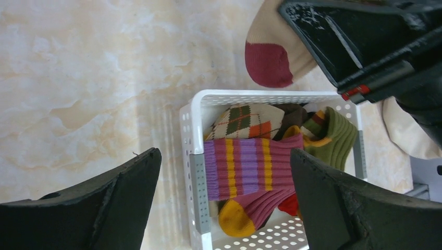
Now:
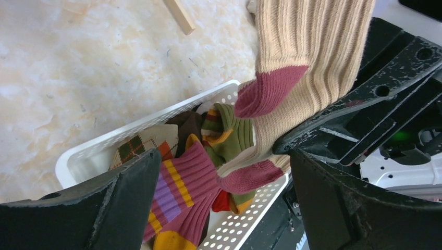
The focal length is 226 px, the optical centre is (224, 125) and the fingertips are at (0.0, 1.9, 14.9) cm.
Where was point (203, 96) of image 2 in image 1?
[312, 95]
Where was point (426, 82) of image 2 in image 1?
out of view
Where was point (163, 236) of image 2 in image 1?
[232, 204]
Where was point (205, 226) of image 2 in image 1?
[268, 216]
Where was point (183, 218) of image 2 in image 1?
[254, 198]
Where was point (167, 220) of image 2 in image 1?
[242, 192]
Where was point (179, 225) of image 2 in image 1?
[247, 203]
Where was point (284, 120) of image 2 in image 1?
out of view
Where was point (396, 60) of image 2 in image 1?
out of view
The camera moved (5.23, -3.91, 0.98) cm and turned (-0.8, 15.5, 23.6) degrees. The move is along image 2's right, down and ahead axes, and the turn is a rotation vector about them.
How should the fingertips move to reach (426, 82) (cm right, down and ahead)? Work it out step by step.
Match in image 1: out of view, so can't triangulate
Depth ≈ 15.5 cm
Right of the camera ≈ 14.0 cm
Down from the camera ≈ -3.0 cm
From the fingertips = (right, down, depth) − fingertips = (14.0, -3.0, 15.5) − (0.0, 1.9, 14.9) = (14.0, -4.9, 0.6) cm
Is that point where the fingertips would close? no
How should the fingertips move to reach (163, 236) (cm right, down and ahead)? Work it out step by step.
Match in image 1: (232, 204)
Lens distortion: small
Without the rotation = (232, 204) rotated by (0.8, -15.5, -23.6) degrees = (203, 204)
Disparity in x = 203 − 163 = 40 px
Pixels from centre = 203 − 224 = -21 px
Depth = (focal length × move right − pixels from centre × move ahead) / disparity = (226 × 5.23 − (-21) × 0.98) / 40 = (1181.98 − (-20.58)) / 40 = 1202.56 / 40 = 30.1 cm
Right of the camera ≈ -8.2 cm
Down from the camera ≈ 14.9 cm
From the fingertips = (right, down, depth) − fingertips = (-8.2, 14.9, 30.1) − (0.0, 1.9, 14.9) = (-8.2, 13.0, 15.2) cm
Is that point where the fingertips would close? no
